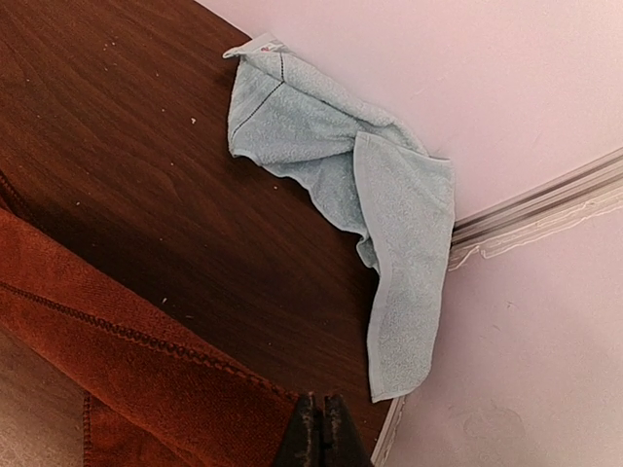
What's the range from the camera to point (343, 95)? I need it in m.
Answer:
0.345
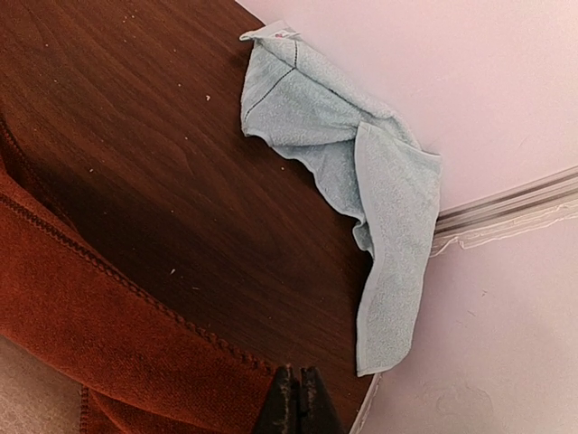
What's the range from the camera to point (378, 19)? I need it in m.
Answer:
0.294
